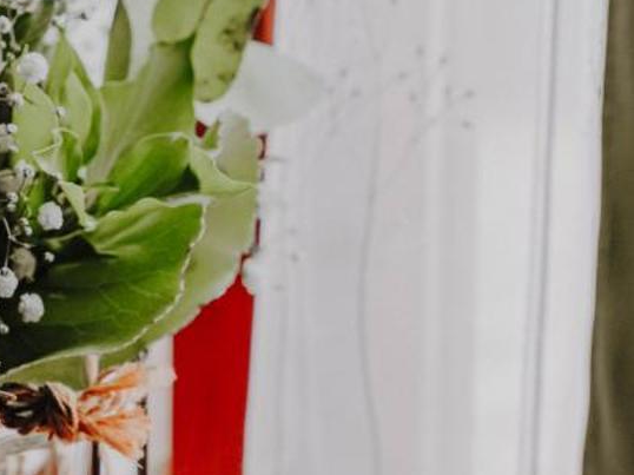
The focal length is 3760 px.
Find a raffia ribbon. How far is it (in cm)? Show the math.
Pixel: (90, 408)
Edge pixels: (2, 413), (146, 406)
Size in the image = √((146 − 2)² + (413 − 406)²) = 144 px
Real size ≈ 4.8 cm
Depth = focal length × real size ÷ size in the image = 3760 × 4.8 ÷ 144 = 125.3 cm
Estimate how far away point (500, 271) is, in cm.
138.7
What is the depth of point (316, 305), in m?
1.389
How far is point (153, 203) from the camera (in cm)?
122.7
